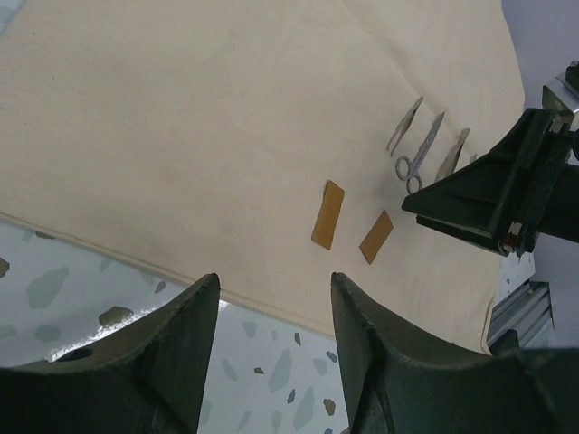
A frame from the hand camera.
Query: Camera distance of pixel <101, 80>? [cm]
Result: 20.7 centimetres
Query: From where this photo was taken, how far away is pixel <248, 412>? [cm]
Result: 26.1 centimetres
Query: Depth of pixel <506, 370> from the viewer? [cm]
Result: 3.7 centimetres
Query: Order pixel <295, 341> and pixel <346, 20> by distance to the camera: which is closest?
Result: Pixel <295, 341>
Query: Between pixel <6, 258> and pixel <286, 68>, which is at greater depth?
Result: Pixel <286, 68>
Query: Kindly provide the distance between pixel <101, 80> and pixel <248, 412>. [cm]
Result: 24.6 centimetres
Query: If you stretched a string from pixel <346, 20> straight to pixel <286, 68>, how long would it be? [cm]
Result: 10.7 centimetres
